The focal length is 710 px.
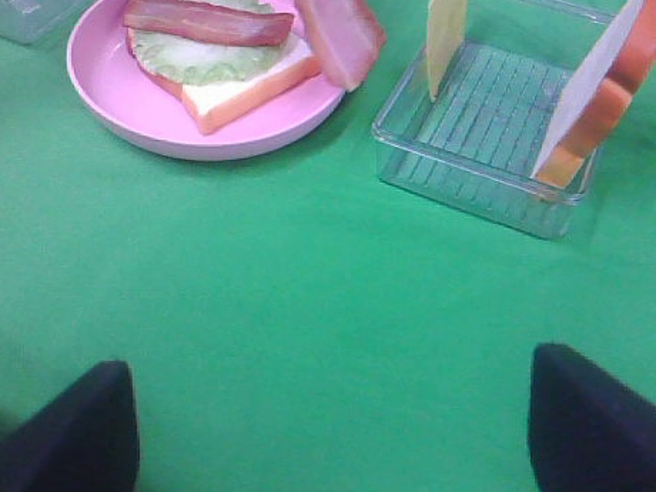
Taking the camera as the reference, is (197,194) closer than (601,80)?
No

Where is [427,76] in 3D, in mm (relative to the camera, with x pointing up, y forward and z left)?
(117, 489, -68)

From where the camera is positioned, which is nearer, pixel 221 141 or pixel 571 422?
pixel 571 422

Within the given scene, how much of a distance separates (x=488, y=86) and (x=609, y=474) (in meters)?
0.465

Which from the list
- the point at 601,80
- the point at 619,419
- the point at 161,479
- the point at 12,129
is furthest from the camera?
the point at 12,129

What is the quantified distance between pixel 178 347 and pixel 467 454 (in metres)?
0.159

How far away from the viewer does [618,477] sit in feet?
0.303

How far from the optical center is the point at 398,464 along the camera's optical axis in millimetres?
353

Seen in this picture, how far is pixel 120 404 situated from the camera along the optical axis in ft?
0.364

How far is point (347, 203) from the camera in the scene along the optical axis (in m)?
0.452

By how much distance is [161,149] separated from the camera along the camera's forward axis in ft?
1.482

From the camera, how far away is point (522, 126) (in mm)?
502

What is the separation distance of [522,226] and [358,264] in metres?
0.106

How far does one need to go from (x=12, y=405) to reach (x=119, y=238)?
0.362 ft

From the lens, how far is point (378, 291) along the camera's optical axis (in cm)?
41.2

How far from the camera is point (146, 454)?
352mm

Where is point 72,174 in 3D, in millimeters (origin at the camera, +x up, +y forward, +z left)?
(46, 458, 165)

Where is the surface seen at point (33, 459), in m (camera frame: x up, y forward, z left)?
(-0.025, 0.086, 0.035)

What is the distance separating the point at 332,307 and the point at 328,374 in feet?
0.136

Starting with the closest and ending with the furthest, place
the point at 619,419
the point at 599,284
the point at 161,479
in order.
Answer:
the point at 619,419, the point at 161,479, the point at 599,284

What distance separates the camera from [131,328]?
15.41 inches

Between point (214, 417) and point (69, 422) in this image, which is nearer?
point (69, 422)

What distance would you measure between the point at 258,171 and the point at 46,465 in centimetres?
38.7
